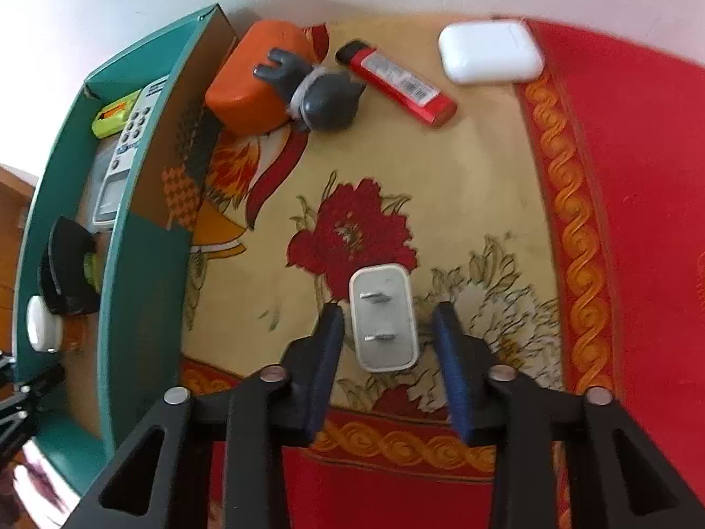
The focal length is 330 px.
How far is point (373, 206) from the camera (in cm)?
15.1
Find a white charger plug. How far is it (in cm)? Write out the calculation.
Position in the image: (384, 317)
Edge pixels: (376, 265), (389, 372)
Apparent size = sqrt((389 - 376)^2 + (372 - 265)^2) = 108 px
Actual size: about 4.2 cm
Distance from the camera = focal length * actual size / apparent size = 330 * 4.2 / 108 = 12.8 cm
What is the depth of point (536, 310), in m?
0.12
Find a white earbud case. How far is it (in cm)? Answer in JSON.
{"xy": [488, 51], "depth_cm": 15.0}
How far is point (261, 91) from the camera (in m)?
0.14
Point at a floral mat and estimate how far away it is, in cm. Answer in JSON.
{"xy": [496, 190], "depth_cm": 14.4}
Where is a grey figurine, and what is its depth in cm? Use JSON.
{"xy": [321, 97], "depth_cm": 14.4}
